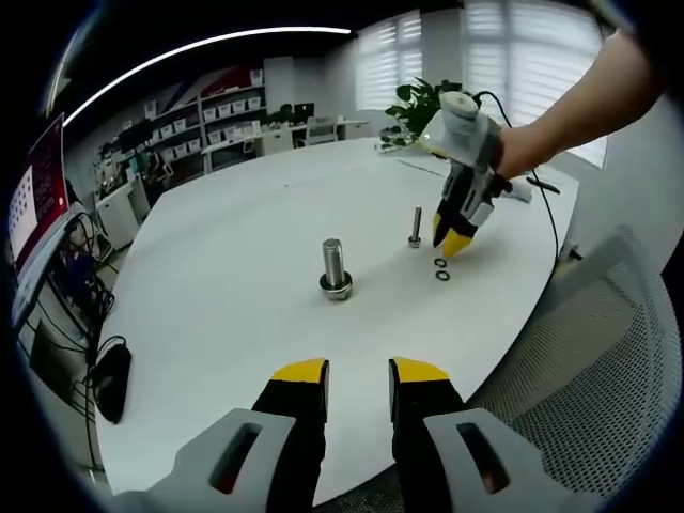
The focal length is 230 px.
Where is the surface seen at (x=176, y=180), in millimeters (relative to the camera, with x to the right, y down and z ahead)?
(-3974, -1788, 3655)

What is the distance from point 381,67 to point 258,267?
4256mm

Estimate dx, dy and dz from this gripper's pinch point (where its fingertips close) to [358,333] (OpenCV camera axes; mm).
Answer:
(6, 24, 97)

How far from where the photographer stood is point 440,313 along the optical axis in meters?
0.235

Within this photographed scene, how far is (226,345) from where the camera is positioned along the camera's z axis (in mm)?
206

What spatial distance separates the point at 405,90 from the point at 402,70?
291.3 cm

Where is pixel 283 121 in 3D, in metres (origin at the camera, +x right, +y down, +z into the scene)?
(-1.136, -2.217, 2.998)

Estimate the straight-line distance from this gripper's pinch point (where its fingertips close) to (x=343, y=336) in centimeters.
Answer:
9.9

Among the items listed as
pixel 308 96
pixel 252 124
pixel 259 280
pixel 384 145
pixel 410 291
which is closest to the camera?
pixel 410 291

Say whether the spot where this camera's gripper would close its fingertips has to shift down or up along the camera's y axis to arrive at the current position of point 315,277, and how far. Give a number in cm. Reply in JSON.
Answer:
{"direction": "up", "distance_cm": 2.8}

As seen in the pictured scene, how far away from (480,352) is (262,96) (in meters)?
5.939

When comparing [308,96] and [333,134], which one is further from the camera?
[308,96]

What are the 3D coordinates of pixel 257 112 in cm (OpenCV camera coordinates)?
(-230.0, -346.4, 413.2)

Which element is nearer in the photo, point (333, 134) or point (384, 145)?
point (384, 145)

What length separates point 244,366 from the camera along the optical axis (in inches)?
7.43

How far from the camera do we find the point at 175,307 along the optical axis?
9.65 inches

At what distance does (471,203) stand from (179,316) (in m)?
0.401

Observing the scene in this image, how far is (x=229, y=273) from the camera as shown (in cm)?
30.2

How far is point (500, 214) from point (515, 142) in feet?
0.928

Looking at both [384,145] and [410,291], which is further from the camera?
[384,145]

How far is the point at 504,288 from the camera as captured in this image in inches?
10.11

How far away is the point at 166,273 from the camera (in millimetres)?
304

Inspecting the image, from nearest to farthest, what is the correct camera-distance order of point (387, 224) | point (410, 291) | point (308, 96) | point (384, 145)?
point (410, 291) < point (387, 224) < point (384, 145) < point (308, 96)

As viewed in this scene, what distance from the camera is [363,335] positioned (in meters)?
0.220

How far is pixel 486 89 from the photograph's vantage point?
1747 mm

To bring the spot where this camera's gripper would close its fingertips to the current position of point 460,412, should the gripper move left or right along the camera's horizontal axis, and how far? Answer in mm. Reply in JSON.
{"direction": "right", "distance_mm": 38}

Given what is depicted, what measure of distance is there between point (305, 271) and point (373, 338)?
0.439 feet
